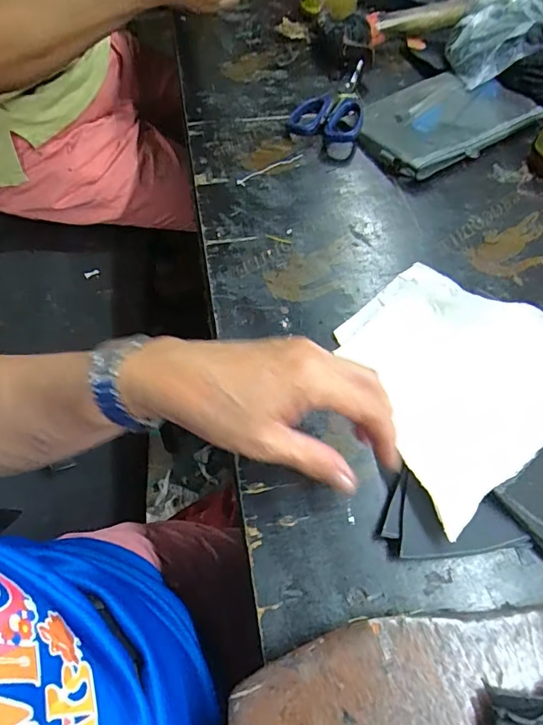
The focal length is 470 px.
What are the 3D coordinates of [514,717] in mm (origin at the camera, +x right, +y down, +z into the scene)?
(129, 189, 249)

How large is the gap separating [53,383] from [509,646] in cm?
31.7

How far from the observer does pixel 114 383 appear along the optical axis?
0.266m

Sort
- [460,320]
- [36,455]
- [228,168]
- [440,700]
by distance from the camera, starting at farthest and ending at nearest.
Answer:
[228,168], [460,320], [36,455], [440,700]

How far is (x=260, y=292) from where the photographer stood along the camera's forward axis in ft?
1.366

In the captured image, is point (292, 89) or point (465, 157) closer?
point (465, 157)

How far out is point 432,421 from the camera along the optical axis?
354mm

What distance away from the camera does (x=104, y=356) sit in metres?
0.274

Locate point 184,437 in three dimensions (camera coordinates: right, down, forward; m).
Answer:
(-0.204, 0.175, 1.096)

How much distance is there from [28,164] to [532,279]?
65.4 cm

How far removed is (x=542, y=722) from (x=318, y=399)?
8.18 inches

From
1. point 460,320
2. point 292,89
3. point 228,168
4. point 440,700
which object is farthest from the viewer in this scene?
point 292,89

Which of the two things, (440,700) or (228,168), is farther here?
(228,168)

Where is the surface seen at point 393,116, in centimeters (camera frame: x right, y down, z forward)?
(13.4, -27.0, 51.3)

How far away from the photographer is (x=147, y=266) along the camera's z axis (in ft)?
2.304

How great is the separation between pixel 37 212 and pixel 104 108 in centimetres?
18.5

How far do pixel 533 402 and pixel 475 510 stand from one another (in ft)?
0.324

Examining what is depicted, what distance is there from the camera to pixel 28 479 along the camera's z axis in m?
0.553

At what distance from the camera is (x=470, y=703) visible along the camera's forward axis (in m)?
0.266

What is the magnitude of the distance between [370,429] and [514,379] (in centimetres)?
16.4

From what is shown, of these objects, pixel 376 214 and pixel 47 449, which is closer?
pixel 47 449

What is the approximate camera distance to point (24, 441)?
298mm

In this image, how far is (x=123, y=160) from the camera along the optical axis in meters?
0.645
